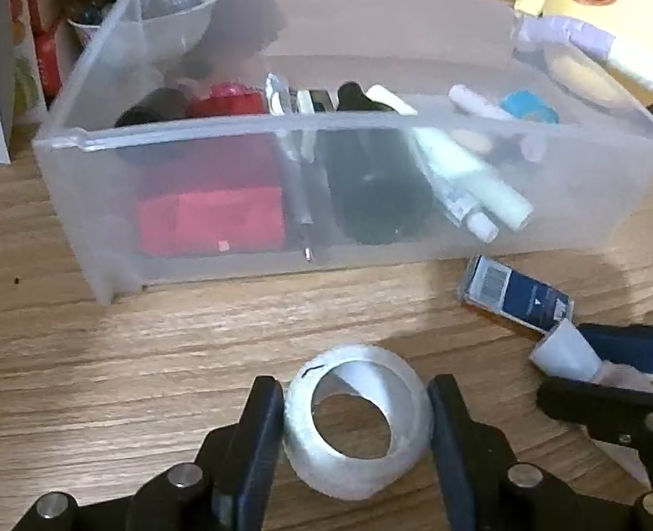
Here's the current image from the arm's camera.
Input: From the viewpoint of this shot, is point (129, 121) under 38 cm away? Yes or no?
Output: Yes
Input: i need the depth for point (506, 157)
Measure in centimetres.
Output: 15.1 cm
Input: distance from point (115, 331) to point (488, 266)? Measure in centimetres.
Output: 15.6 cm
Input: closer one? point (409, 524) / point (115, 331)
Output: Point (409, 524)
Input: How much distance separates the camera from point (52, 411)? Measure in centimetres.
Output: 13.5 cm
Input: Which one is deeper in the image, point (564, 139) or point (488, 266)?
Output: Point (488, 266)
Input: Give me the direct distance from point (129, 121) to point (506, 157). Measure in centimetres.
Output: 14.7 cm
